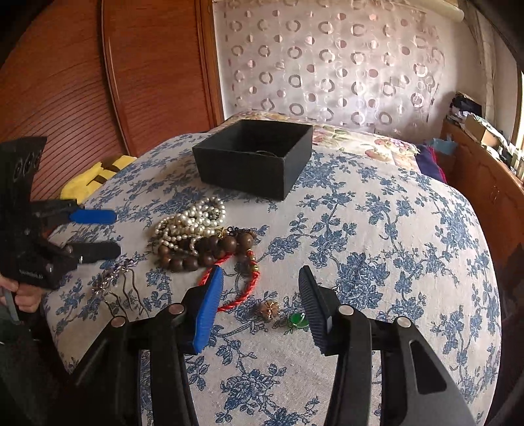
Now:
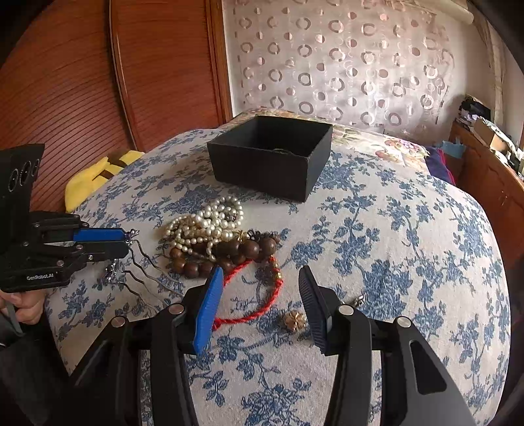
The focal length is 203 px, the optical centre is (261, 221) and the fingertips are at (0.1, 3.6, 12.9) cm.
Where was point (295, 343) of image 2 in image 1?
[271, 330]
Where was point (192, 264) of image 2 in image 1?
[177, 259]
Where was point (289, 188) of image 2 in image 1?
[267, 187]
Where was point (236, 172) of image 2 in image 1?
[219, 174]
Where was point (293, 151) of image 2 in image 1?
[274, 153]
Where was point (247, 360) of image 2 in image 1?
[226, 346]
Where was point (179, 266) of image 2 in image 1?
[166, 261]
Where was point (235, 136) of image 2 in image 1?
[219, 140]
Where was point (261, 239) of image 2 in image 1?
[238, 234]
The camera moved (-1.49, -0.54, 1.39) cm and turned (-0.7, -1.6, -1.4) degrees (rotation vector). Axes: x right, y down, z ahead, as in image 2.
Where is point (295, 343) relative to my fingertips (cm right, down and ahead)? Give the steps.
Match in image 1: (271, 330)
Lens distortion: too large to triangulate
Estimated depth ≈ 12.0 cm
Right of the camera ≈ 2.4 cm
Down from the camera ≈ 8.4 cm
From the fingertips = (right, down, depth) - fingertips = (2.4, 8.4, 12.0) - (0.1, 3.6, 12.9) = (2.3, 4.8, -0.9) cm
Would the fingertips close on that exact spot? no
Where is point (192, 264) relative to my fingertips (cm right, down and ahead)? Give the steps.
Match in image 1: (177, 259)
Lens distortion: small
Without the rotation = (177, 259) rotated by (0.7, 1.6, 1.4) degrees = (183, 254)
Parallax in y = 254 - 264 = -10 px
Pixels from centre = 254 - 221 = 33 px
Depth = (focal length · move down - pixels from centre · move ahead) / parallax = (203 · (-0.54) - 33 · 1.39) / (-10) = (-109.62 - 45.87) / (-10) = -155.49 / (-10) = 15.5 cm
Right of the camera ≈ -5.6 cm
Down from the camera ≈ 3.5 cm
From the fingertips = (right, down, depth) - fingertips = (-5.6, 3.5, 15.5) - (0.1, 3.6, 12.9) = (-5.7, -0.1, 2.6) cm
Would the fingertips close on that exact spot? no
